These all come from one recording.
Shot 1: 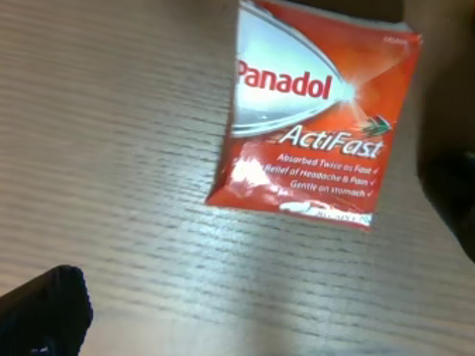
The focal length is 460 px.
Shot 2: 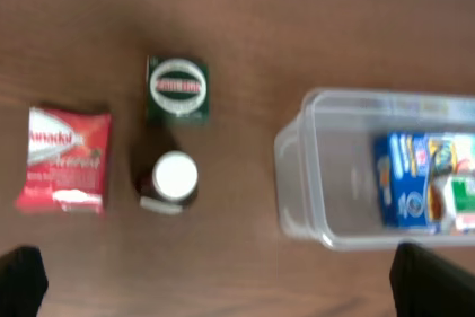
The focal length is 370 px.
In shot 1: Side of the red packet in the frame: right.
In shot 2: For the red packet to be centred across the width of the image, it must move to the right.
